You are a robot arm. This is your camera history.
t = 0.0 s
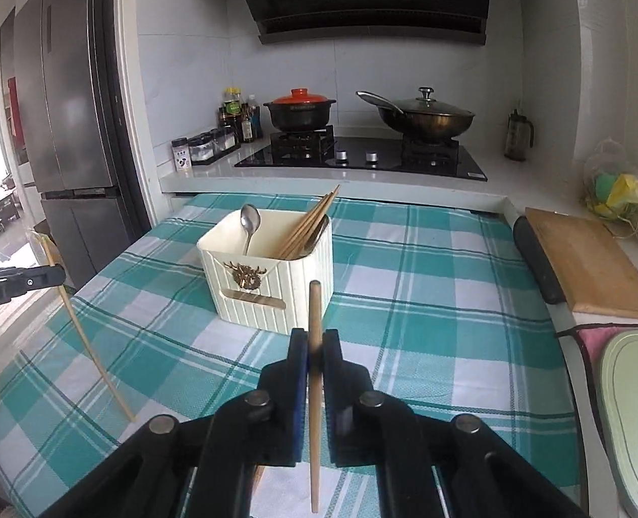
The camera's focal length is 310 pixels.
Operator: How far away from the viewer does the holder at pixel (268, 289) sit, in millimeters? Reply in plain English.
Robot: The camera is 375 mm from the holder at pixel (268, 289).
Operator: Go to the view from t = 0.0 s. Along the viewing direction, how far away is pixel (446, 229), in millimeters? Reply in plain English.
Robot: About 639 mm from the camera.
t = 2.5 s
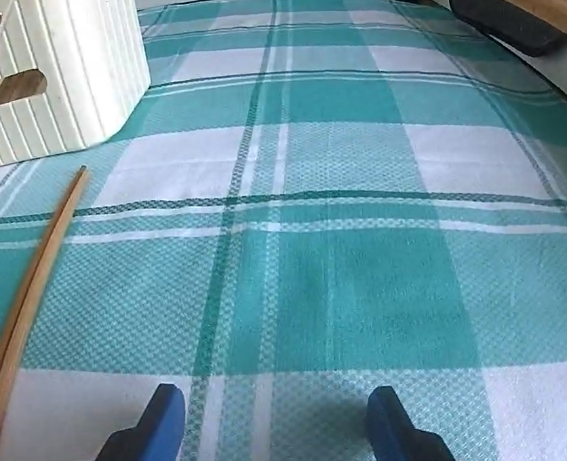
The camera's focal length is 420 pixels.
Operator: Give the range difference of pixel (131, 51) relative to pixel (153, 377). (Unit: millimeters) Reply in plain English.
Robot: The gap is 152 mm.
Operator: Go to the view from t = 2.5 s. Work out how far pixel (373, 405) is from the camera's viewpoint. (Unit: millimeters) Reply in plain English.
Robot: Approximately 107 mm.
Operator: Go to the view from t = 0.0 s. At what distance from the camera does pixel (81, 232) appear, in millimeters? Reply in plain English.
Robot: I'd estimate 1129 mm.
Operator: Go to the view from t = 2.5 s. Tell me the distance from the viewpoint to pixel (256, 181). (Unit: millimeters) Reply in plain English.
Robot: 216 mm from the camera.
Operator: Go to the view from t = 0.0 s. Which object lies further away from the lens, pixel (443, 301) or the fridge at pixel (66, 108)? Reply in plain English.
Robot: I think the fridge at pixel (66, 108).
